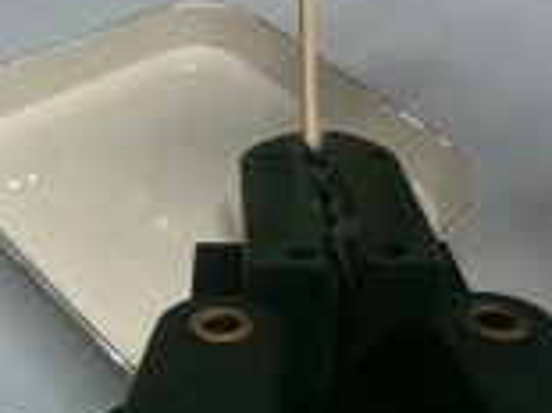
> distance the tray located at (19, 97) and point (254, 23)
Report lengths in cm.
10.3 cm
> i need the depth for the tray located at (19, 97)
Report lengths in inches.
11.1 in
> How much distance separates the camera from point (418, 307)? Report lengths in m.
0.077 m
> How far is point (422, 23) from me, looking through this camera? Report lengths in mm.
384 mm
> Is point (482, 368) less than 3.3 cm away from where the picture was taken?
Nope
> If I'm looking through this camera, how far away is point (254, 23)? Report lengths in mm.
323 mm
